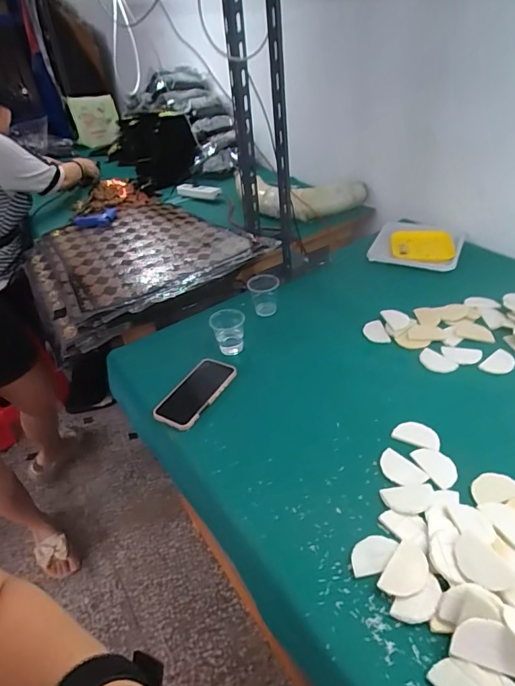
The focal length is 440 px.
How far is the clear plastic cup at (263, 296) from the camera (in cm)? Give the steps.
Edge pixels: (263, 274), (263, 317)
Actual size across the view ≈ 9.7 cm
Size in the image = 317 - 274 = 43 px
Depth = focal length · actual size / size in the image = 440 · 9.7 / 43 = 99.3 cm
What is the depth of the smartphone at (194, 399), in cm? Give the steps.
Edge pixels: (226, 363), (167, 425)
Actual size across the view ≈ 15.6 cm
Size in the image = √((226 - 167)² + (425 - 363)²) = 86 px
Depth = focal length · actual size / size in the image = 440 · 15.6 / 86 = 79.8 cm
